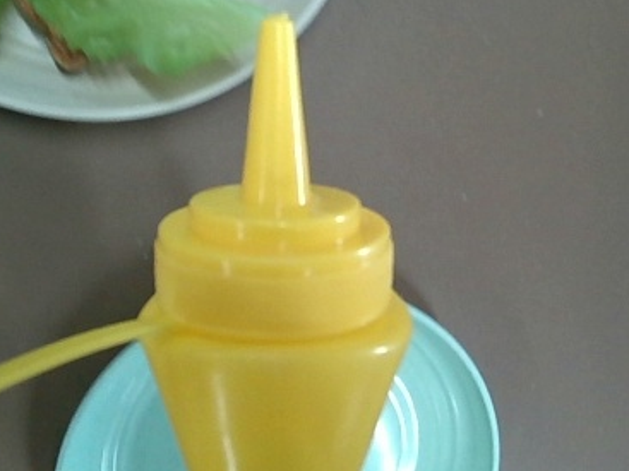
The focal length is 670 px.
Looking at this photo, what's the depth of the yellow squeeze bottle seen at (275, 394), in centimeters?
~9.2 cm
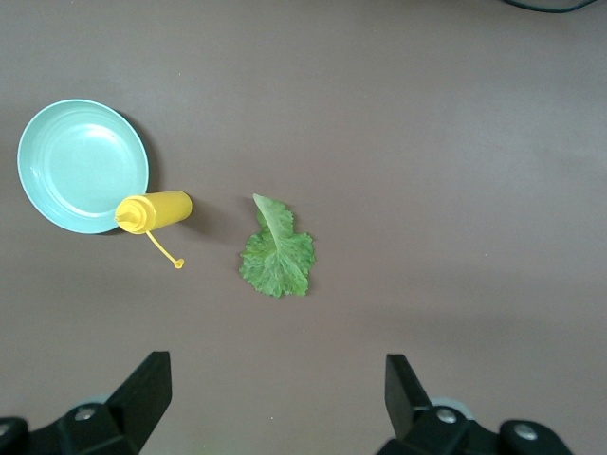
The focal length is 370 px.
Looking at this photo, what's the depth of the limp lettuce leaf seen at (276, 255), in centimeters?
~56.3 cm
